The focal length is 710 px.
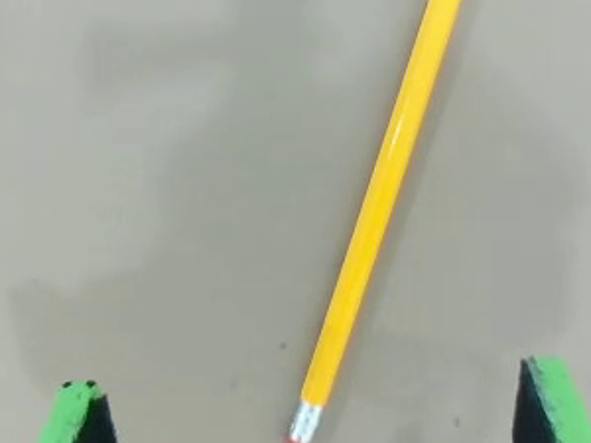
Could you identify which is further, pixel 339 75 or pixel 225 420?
pixel 225 420

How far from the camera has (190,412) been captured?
0.199 m

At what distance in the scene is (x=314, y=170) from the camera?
18.1 cm

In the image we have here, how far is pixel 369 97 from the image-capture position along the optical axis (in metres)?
0.177

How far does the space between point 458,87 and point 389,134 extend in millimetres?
22

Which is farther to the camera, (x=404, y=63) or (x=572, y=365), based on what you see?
(x=572, y=365)

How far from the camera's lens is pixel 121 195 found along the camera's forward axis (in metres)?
0.180

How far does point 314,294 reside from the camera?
0.626 ft

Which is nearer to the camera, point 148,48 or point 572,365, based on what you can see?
point 148,48

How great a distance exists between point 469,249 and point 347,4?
73mm

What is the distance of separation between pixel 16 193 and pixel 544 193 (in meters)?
0.142

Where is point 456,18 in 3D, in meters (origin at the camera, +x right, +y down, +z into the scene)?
(0.040, -0.051, 0.172)

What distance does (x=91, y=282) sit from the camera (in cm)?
18.6

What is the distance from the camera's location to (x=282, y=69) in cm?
17.4

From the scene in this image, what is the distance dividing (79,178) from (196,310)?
4.7 cm

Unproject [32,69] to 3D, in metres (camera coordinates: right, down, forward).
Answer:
(-0.067, -0.038, 0.170)

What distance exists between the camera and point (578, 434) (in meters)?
0.108

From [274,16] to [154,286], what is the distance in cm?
7.7

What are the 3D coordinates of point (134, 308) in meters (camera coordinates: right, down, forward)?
(-0.043, 0.023, 0.189)

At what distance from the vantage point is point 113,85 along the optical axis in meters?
0.172

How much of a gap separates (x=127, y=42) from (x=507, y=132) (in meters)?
0.100
